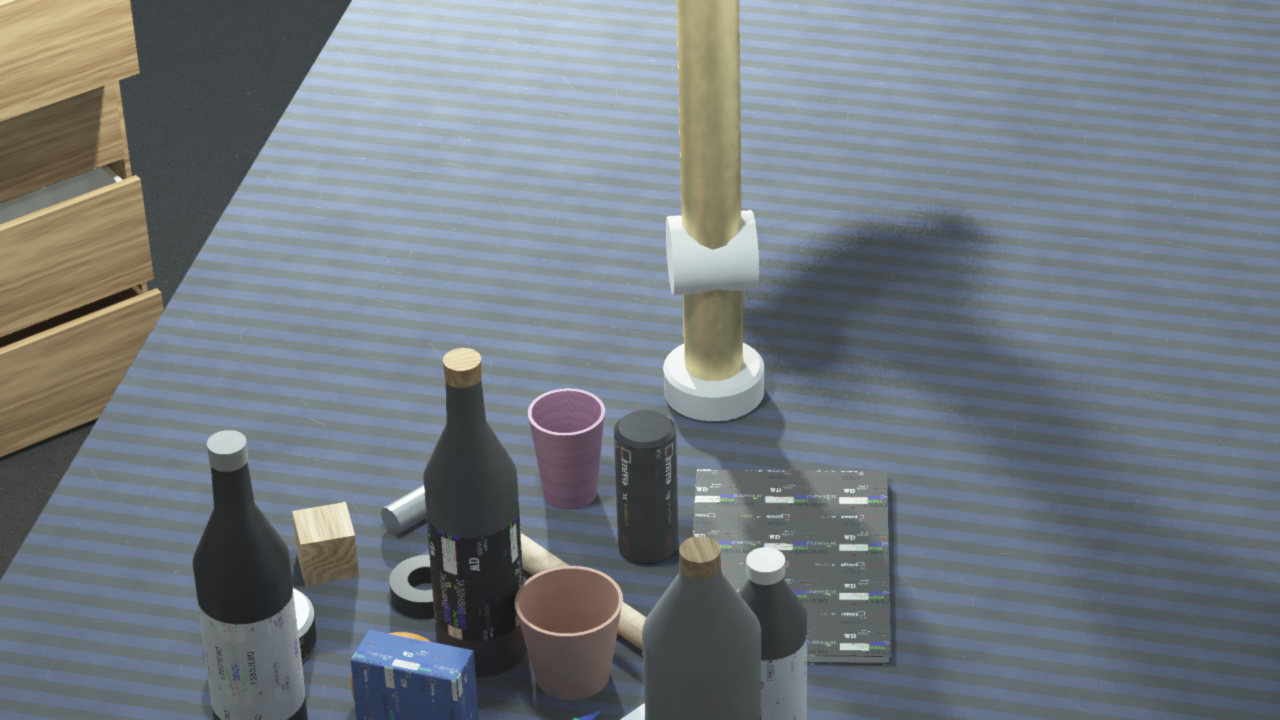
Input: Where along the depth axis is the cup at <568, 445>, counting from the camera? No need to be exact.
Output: 2.9 metres
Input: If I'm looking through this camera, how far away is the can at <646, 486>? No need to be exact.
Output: 2.8 metres
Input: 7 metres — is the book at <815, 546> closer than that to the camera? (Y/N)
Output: Y
